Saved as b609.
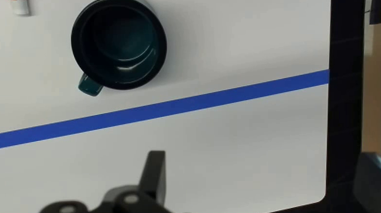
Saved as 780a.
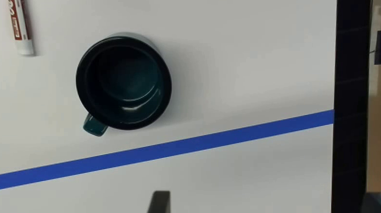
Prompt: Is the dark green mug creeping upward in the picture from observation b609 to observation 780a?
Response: no

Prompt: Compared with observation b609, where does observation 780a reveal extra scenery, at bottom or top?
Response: top

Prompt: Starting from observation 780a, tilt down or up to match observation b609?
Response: down

